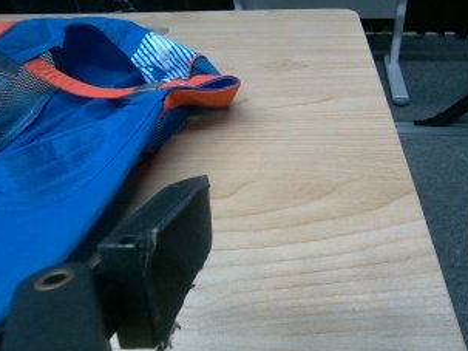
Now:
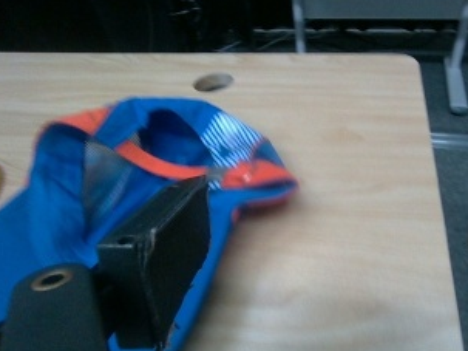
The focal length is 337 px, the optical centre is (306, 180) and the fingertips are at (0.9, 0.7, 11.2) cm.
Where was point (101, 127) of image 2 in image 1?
[4, 38]
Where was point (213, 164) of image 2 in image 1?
[144, 84]
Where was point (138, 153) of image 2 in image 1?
[54, 74]
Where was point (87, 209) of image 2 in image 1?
out of view
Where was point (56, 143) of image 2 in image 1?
out of view
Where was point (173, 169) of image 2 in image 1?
[98, 90]
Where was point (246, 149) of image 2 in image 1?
[182, 68]
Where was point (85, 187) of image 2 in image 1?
out of view
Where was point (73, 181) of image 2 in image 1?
out of view
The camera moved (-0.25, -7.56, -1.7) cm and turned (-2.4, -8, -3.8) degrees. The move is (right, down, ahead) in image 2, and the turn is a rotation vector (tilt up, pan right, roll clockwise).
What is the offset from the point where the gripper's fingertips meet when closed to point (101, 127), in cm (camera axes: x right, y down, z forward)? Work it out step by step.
Match in image 1: (4, 38)
Lens distortion: small
Corrected for the turn = (4, 38) rotated by (2.4, 8, 3.8) degrees = (85, 20)
Parallax in y = 20 - 127 = -107 px
Pixels from centre = 20 - 180 = -160 px
Depth = (focal length * move down - pixels from centre * move ahead) / parallax = (337 * (-7.56) - (-160) * (-1.7)) / (-107) = (-2547.72 - 272) / (-107) = -2819.72 / (-107) = 26.4 cm
Right of the camera ≈ -16.3 cm
Down from the camera ≈ -4.2 cm
From the fingertips = (right, down, depth) - fingertips = (-16.3, -4.2, 26.4) - (0.9, 0.7, 11.2) = (-17.2, -4.9, 15.2) cm
Between the fingers? no
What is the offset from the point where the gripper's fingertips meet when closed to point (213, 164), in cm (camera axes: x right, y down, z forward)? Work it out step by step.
Match in image 1: (144, 84)
Lens distortion: small
Corrected for the turn = (144, 84) rotated by (2.4, 8, 3.8) degrees = (204, 65)
Parallax in y = 65 - 164 = -99 px
Pixels from centre = 65 - 180 = -115 px
Depth = (focal length * move down - pixels from centre * move ahead) / parallax = (337 * (-7.56) - (-115) * (-1.7)) / (-99) = (-2547.72 - 195.5) / (-99) = -2743.22 / (-99) = 27.7 cm
Right of the camera = (x - centre x) * depth / focal length = (213 - 306) * 27.7 / 337 = -7.6 cm
Down from the camera = (y - centre y) * depth / focal length = (164 - 180) * 27.7 / 337 = -1.3 cm
From the fingertips = (right, down, depth) - fingertips = (-7.6, -1.3, 27.7) - (0.9, 0.7, 11.2) = (-8.5, -2.0, 16.5) cm
Between the fingers? no
